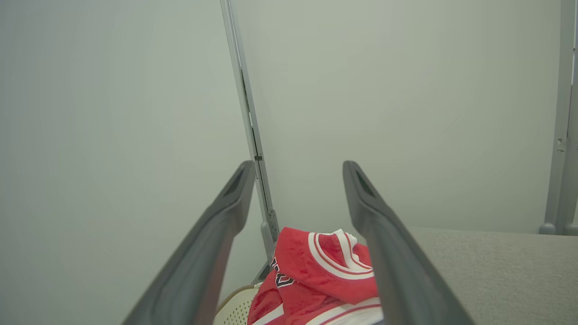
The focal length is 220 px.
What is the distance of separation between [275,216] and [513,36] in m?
1.01

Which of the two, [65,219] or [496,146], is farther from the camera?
[496,146]

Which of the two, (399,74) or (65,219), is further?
(399,74)

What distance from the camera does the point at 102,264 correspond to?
39.4 centimetres

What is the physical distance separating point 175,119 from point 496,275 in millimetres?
710

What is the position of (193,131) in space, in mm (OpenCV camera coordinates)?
(-257, -67, 600)

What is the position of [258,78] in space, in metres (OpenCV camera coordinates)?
(-0.120, -0.309, 0.876)

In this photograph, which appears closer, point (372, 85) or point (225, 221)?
point (225, 221)

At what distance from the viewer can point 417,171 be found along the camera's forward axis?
73.0 centimetres

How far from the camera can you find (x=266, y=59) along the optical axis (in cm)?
84.4

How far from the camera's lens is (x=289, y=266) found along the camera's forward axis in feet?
1.11

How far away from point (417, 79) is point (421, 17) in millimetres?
174

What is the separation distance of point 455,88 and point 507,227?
1.525ft

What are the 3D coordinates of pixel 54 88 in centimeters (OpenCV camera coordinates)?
(-38.0, -10.9, 33.8)

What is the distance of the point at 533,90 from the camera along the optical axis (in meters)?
0.56

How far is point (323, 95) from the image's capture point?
0.79m

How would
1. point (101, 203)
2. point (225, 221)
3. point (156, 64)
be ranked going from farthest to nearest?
point (156, 64) → point (101, 203) → point (225, 221)

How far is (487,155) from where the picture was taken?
63.5cm

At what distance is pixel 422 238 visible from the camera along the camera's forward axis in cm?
45.6

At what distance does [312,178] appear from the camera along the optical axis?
35.35 inches

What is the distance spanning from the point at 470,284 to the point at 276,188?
2.428ft

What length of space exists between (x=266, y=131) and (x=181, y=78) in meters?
0.42

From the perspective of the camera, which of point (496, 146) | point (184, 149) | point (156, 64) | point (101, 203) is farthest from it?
point (496, 146)
